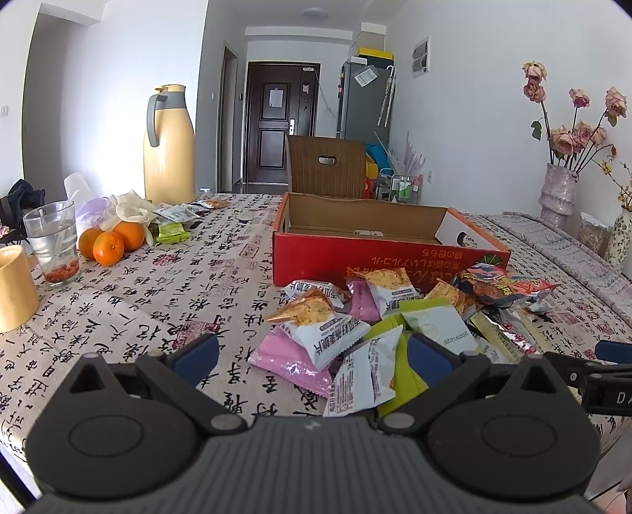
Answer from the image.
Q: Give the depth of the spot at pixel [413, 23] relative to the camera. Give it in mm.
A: Close to 2009 millimetres.
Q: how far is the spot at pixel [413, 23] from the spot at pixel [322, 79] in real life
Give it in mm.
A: roughly 2443 millimetres
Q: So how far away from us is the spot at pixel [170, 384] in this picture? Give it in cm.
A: Roughly 7.1 centimetres.
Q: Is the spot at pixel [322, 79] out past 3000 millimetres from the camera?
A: yes
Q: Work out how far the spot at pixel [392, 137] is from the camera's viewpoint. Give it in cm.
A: About 291.5 centimetres.
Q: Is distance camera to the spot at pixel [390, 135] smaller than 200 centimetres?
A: no
